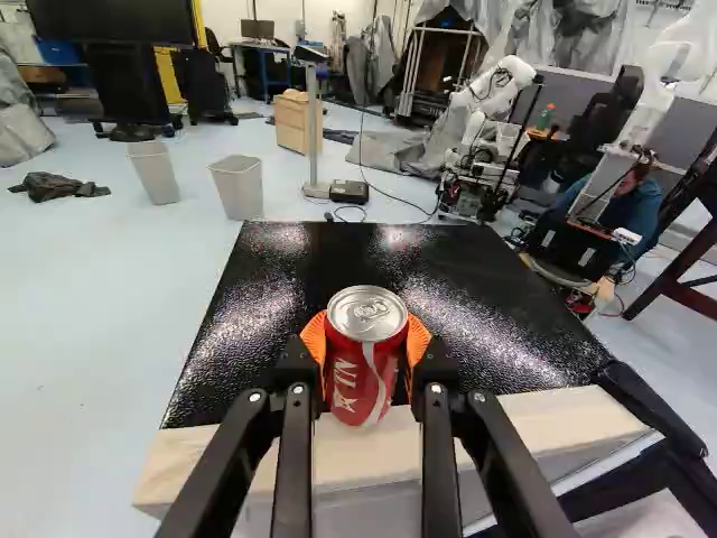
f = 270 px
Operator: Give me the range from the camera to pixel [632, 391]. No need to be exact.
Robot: 26 centimeters
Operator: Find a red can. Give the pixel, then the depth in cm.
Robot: [361, 386], 19 centimeters
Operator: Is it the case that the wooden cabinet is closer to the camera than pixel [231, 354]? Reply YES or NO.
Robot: NO
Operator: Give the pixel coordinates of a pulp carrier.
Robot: I can't tell, because I don't see any pulp carrier.
